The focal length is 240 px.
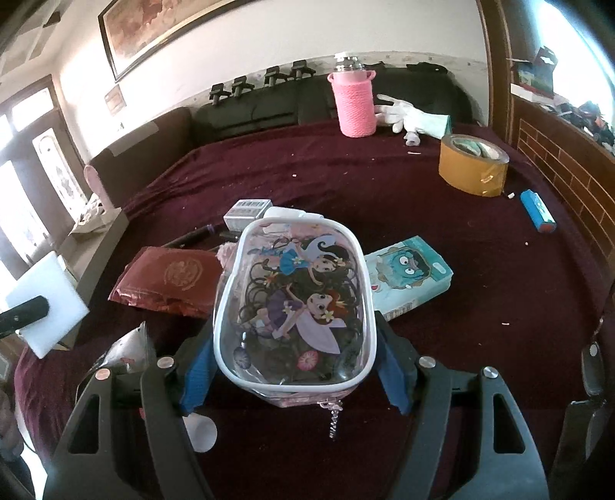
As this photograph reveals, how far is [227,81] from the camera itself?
1.338 metres

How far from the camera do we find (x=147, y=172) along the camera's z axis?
4.149 feet

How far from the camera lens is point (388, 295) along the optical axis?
0.157 m

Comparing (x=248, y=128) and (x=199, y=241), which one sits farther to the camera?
(x=248, y=128)

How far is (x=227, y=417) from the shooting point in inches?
5.07

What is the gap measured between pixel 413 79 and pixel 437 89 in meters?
0.150

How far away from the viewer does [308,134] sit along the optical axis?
1.645ft

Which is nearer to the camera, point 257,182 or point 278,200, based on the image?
point 278,200

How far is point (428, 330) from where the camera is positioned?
5.64 inches

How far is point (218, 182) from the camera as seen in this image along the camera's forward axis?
413 millimetres

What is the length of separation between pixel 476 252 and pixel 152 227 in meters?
0.460

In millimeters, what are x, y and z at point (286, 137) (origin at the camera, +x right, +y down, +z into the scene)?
(-22, -274, 522)

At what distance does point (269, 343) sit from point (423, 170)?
323mm

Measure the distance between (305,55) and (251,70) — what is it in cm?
39.3

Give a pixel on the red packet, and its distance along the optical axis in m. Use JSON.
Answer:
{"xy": [165, 281], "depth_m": 0.189}

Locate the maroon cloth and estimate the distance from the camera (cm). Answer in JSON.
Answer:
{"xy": [481, 269], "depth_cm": 16.3}

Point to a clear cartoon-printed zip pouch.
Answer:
[292,304]

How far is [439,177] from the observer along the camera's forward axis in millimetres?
274

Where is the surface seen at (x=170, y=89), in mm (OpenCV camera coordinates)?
(-1042, -1354, 1413)
